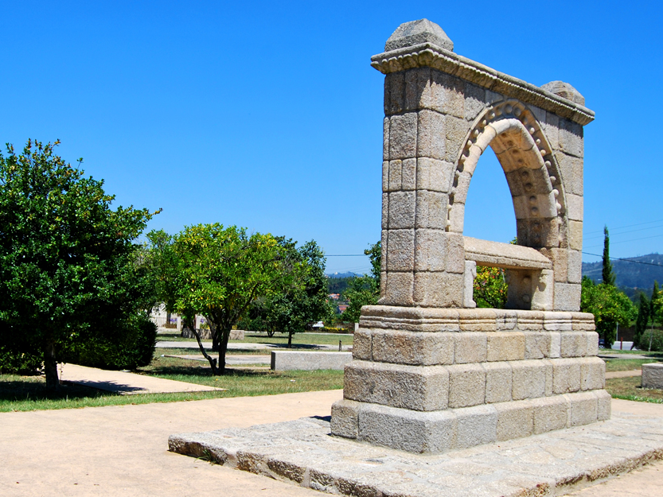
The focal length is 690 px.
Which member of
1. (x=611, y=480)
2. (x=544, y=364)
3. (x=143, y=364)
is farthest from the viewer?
(x=143, y=364)

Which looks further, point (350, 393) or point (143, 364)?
point (143, 364)

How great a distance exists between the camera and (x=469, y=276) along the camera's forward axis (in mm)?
7347

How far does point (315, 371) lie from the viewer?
18242mm

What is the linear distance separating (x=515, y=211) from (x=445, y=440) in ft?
12.9

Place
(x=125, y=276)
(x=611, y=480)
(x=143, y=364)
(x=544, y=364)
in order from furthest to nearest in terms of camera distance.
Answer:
(x=143, y=364)
(x=125, y=276)
(x=544, y=364)
(x=611, y=480)

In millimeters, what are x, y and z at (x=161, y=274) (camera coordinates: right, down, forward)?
(-3890, 601, 15569)

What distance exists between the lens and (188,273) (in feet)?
49.7

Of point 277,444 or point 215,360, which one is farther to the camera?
point 215,360

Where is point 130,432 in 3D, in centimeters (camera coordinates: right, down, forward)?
(-229, 210, 773)

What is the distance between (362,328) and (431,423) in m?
1.27

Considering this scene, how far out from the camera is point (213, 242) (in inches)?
625

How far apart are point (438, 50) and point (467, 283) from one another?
2.38 m

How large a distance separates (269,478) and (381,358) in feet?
5.70

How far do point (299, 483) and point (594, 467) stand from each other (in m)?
2.57

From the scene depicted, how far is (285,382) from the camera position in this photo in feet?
48.5

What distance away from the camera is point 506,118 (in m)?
8.23

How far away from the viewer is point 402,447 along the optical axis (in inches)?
254

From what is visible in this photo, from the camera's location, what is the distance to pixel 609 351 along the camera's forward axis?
38.3 m

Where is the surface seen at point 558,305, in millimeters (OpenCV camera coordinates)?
(2800, 711, 8835)

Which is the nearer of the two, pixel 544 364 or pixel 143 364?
pixel 544 364

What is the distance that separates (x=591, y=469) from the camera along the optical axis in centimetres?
606

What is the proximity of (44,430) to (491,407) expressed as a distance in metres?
4.92
